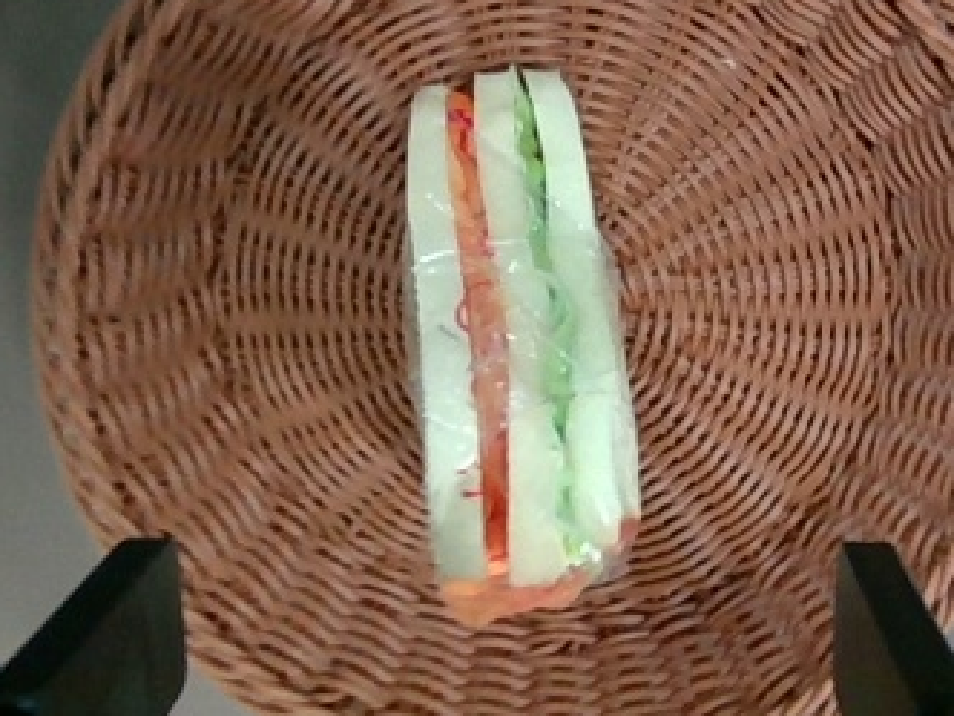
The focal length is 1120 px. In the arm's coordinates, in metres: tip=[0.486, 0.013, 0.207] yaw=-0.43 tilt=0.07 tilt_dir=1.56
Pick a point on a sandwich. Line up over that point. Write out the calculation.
Sandwich: pixel (518, 366)
Going straight down, the gripper lands at: (559, 373)
Gap right in the picture ≈ -0.009 m
Gap up in the picture ≈ 0.001 m
Picture right, in the arm's axes = (cos(yaw), sin(yaw)) = (cos(-0.43), sin(-0.43)) = (0.909, -0.417)
Picture up, in the arm's axes = (-sin(yaw), cos(yaw)) = (0.417, 0.909)
Move = gap right × picture right + gap up × picture up = -0.009 × (0.909, -0.417) + 0.001 × (0.417, 0.909) = (-0.008, 0.005) m
Goal = tip + move = (0.486, 0.013) + (-0.008, 0.005) = (0.478, 0.018) m
Length of the move = √((-0.008)² + 0.005²) = 0.009 m
Already lined up (within 0.02 m)? 0.009 < 0.02, so yes
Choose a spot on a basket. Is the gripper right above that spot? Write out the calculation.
Basket: pixel (826, 185)
Going straight down, the gripper lands at: (559, 373)
Gap right in the picture ≈ 0.079 m
Gap up in the picture ≈ 0.037 m
Picture right, in the arm's axes = (cos(yaw), sin(yaw)) = (cos(-0.43), sin(-0.43)) = (0.909, -0.417)
Picture up, in the arm's axes = (-sin(yaw), cos(yaw)) = (0.417, 0.909)
Move = gap right × picture right + gap up × picture up = 0.079 × (0.909, -0.417) + 0.037 × (0.417, 0.909) = (0.087, 0.001) m
Goal = tip + move = (0.486, 0.013) + (0.087, 0.001) = (0.573, 0.014) m
Length of the move = √(0.087² + 0.001²) = 0.087 m
Lined up (within 0.02 m)? 0.087 ≥ 0.02, so no
